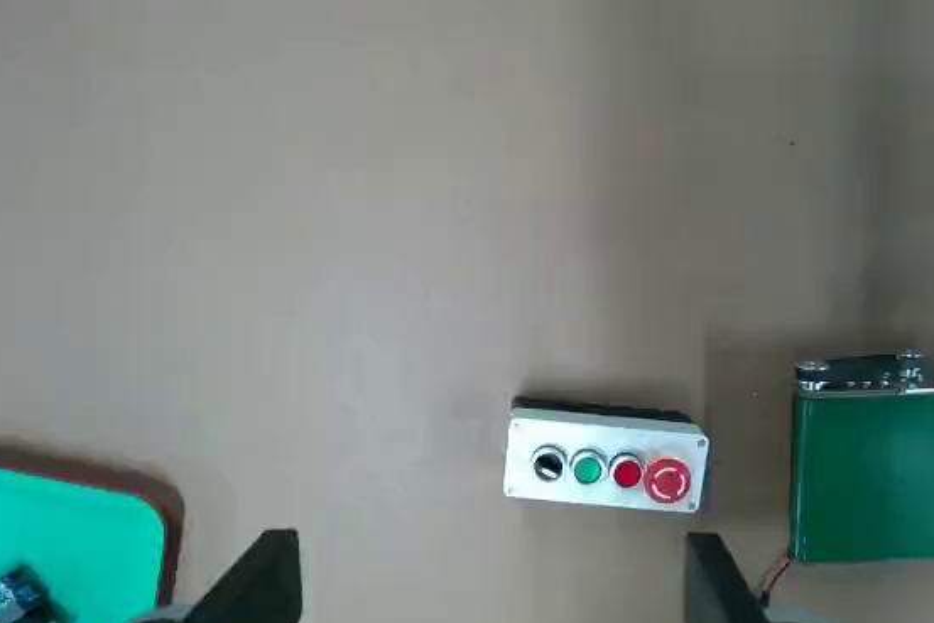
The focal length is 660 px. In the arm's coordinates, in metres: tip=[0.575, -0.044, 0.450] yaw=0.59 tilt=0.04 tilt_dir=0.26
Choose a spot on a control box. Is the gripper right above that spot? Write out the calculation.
Control box: at (605, 466)
Spot straight below the gripper: (513, 317)
Offset right in the image ≈ 0.076 m
Offset up in the image ≈ -0.118 m
Image right, in the arm's axes = (cos(yaw), sin(yaw)) = (cos(0.59), sin(0.59)) = (0.831, 0.556)
Image up, in the arm's axes = (-sin(yaw), cos(yaw)) = (-0.556, 0.831)
Move = offset right · image right + offset up · image up = 0.076 · (0.831, 0.556) + (-0.118) · (-0.556, 0.831) = (0.129, -0.056) m
New position = tip + move = (0.575, -0.044) + (0.129, -0.056) = (0.704, -0.100) m
Length of the move = √(0.129² + (-0.056)²) = 0.141 m
Lined up (within 0.02 m)? 0.141 ≥ 0.02, so no
